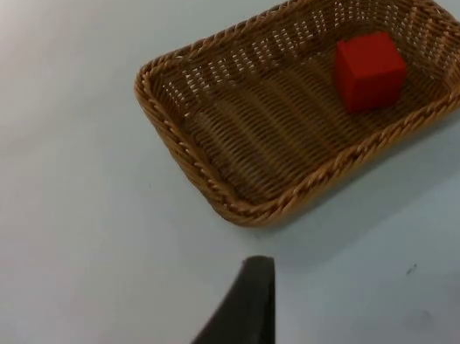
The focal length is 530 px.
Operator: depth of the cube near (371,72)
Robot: 46.4cm.
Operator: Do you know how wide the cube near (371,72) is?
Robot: 6.6cm.
